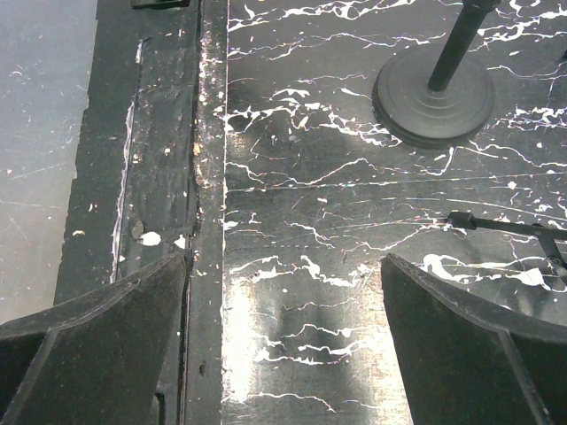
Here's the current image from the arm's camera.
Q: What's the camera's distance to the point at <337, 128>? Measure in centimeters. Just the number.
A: 33
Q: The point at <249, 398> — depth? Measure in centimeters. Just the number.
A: 27
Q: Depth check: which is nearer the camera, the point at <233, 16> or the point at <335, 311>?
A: point at <335, 311>
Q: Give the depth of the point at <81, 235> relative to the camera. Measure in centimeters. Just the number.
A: 32
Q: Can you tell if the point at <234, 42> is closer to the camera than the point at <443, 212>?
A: no
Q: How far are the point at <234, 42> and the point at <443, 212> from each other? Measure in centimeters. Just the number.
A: 28
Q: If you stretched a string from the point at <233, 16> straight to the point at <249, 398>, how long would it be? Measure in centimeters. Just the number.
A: 39
